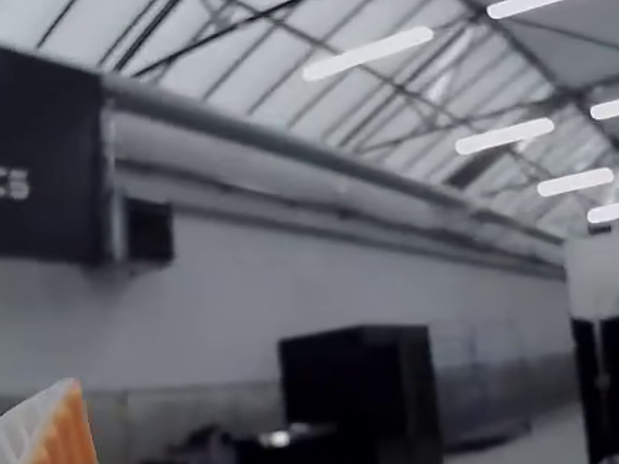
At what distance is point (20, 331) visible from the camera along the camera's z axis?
284.8 cm

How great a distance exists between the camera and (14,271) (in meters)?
2.89

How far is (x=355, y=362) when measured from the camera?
3908 mm

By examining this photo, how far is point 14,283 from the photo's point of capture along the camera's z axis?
2.88 m

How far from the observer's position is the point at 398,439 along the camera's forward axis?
3.88m

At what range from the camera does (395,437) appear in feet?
12.72

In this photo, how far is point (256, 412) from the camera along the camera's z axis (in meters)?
3.71
